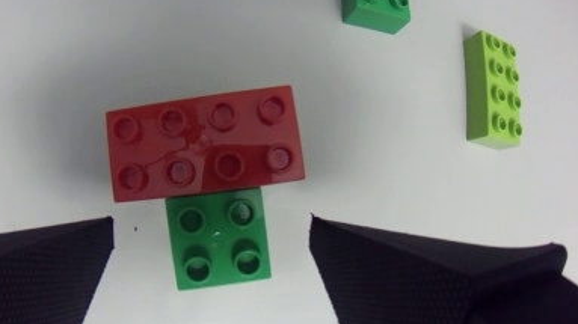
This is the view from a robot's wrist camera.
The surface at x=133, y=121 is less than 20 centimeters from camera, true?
Yep
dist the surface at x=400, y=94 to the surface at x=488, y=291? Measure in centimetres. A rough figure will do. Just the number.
14
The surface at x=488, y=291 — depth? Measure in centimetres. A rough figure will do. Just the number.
4
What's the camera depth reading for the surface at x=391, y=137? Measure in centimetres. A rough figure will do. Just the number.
17
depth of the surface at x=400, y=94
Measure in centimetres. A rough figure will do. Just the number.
17
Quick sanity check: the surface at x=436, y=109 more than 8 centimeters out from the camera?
Yep
